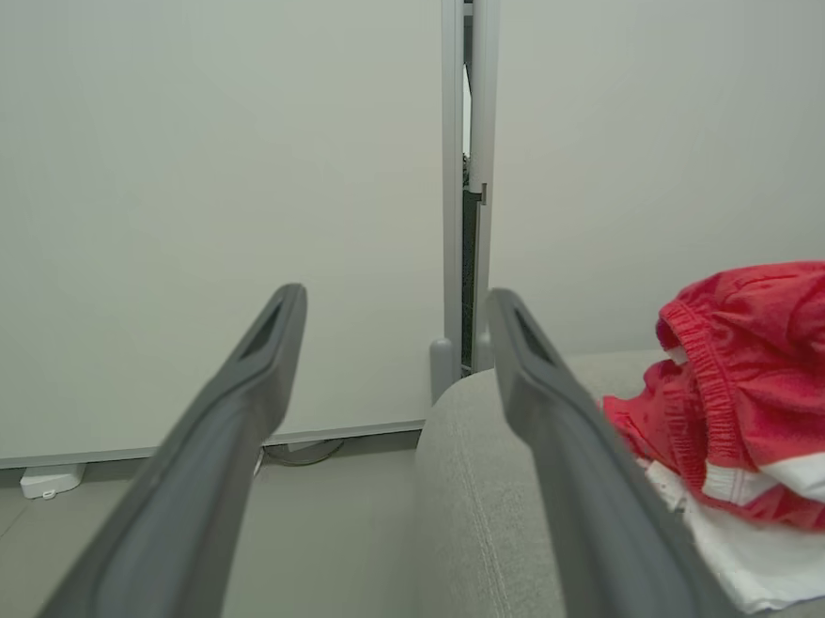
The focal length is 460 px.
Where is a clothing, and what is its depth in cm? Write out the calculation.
Pixel: (799, 383)
Opposite edges: (782, 264), (782, 522)
Span in the image = 522 − 264 = 258 px
Physical span ≈ 14.2 cm
Distance from the camera = focal length × physical span / span in the image = 460 × 14.2 / 258 = 25.3 cm
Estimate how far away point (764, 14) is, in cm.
64.8
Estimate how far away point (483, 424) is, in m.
0.419
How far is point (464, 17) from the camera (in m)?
0.636
